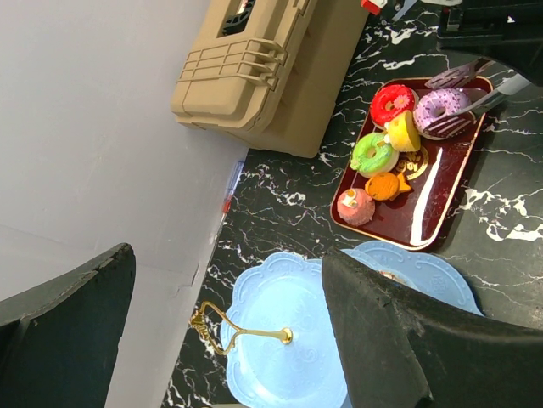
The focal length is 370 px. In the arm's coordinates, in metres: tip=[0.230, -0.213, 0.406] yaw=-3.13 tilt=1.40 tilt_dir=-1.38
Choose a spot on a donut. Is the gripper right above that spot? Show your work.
Donut: pixel (442, 102)
Spot straight below the gripper: (489, 332)
Gap right in the image: about 0.032 m, ignoring height (the point only appears left of the landing spot because of the viewpoint)
Gap up in the image: about 0.274 m
Image right, in the arm's axes = (cos(yaw), sin(yaw)) = (cos(-3.13), sin(-3.13)) = (-1.000, -0.012)
Image up, in the arm's axes = (-sin(yaw), cos(yaw)) = (0.012, -1.000)
Move = gap right * image right + gap up * image up = 0.032 * (-1.000, -0.012) + 0.274 * (0.012, -1.000) = (-0.029, -0.274) m
Target = tip + move = (0.230, -0.213) + (-0.029, -0.274) = (0.201, -0.487) m
Distance to move = sqrt((-0.029)^2 + (-0.274)^2) = 0.276 m
Lined up (within 0.02 m)? 0.276 >= 0.02, so no
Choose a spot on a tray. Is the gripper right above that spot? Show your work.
Tray: pixel (407, 220)
Spot straight below the gripper: (489, 332)
Gap right in the image: about -0.057 m
Gap up in the image: about 0.152 m
Image right, in the arm's axes = (cos(yaw), sin(yaw)) = (cos(-3.13), sin(-3.13)) = (-1.000, -0.012)
Image up, in the arm's axes = (-sin(yaw), cos(yaw)) = (0.012, -1.000)
Move = gap right * image right + gap up * image up = -0.057 * (-1.000, -0.012) + 0.152 * (0.012, -1.000) = (0.059, -0.151) m
Target = tip + move = (0.230, -0.213) + (0.059, -0.151) = (0.289, -0.364) m
Distance to move = sqrt(0.059^2 + (-0.151)^2) = 0.162 m
Lined up (within 0.02 m)? 0.162 >= 0.02, so no
